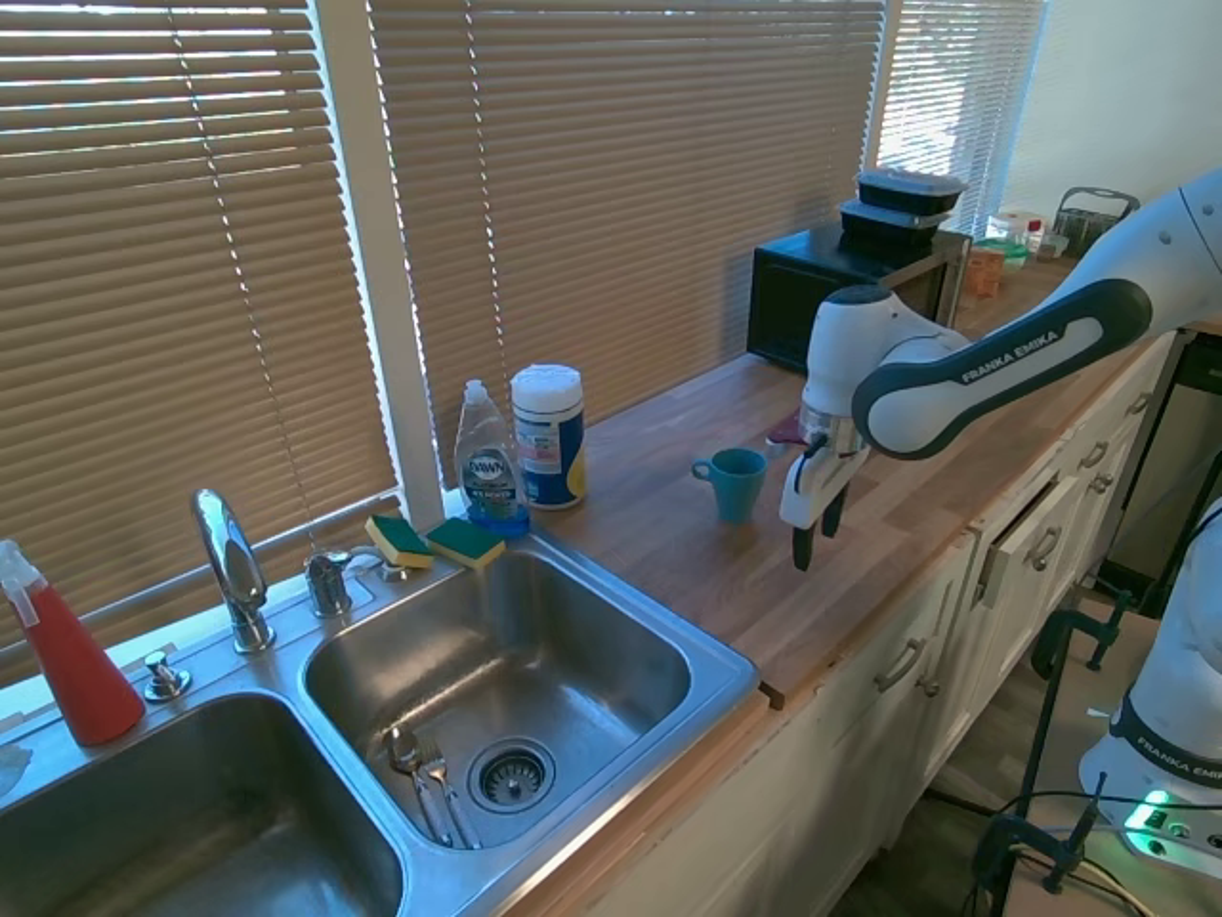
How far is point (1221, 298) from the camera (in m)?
0.624
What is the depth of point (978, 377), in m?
0.686
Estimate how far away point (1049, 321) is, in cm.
64.9
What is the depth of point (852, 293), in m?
0.817
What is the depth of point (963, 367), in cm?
69.0
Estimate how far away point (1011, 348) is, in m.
0.667
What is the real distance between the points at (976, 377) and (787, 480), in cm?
24.0
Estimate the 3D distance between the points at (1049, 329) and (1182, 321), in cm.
10.9
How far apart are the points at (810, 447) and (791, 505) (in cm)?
6.8
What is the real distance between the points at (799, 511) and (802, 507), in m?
0.007
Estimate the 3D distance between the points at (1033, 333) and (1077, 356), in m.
0.040
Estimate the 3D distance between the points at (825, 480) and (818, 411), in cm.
8.4
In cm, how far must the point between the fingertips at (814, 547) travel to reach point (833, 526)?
4.3
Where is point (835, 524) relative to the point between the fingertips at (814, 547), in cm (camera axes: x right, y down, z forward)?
3.1, -2.9, 1.4
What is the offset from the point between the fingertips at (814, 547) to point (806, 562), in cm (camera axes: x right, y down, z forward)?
-2.1, 1.4, -4.4
